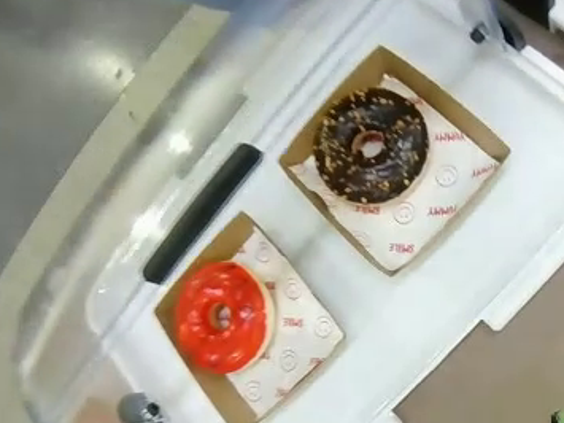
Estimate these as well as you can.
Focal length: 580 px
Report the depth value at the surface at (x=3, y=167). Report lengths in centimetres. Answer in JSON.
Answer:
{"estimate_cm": 214.8}
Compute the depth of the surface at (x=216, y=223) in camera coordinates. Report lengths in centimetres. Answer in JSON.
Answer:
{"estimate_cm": 52.3}
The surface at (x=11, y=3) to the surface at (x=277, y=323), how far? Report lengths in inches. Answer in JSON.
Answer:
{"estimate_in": 99.2}
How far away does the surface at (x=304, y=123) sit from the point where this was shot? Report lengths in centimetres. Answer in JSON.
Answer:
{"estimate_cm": 48.3}
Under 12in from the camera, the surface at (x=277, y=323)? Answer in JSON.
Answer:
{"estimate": false}
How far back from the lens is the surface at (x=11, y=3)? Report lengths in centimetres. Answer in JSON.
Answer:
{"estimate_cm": 237.7}
